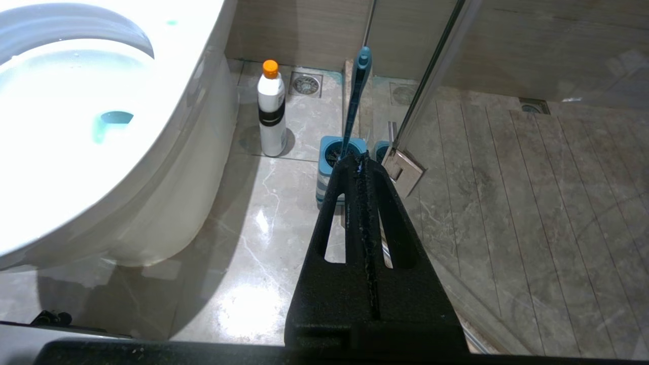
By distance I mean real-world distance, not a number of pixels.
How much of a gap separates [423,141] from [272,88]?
14.36 inches

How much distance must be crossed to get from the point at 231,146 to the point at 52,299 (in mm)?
499

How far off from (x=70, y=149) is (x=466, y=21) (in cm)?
64.0

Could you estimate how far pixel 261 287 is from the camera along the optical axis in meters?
0.709

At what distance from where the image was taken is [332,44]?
3.166ft

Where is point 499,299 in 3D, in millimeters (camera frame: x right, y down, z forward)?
(379, 256, 711)

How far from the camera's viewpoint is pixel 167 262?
0.713m

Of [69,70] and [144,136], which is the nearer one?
[144,136]

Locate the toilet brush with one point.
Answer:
[356,91]

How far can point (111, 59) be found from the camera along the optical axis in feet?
1.881

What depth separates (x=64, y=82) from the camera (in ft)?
1.881

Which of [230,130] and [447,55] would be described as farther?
[230,130]

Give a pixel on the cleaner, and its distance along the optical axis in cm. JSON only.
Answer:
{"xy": [271, 108], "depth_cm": 72.4}

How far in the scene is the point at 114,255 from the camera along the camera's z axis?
615 millimetres

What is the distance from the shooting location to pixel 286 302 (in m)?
0.699

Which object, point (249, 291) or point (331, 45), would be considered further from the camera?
point (331, 45)

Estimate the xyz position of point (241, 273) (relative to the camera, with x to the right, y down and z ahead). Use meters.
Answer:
(-0.188, 0.200, 0.720)

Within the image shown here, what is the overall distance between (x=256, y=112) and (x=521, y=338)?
0.843 m

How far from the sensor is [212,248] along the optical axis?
0.738 metres
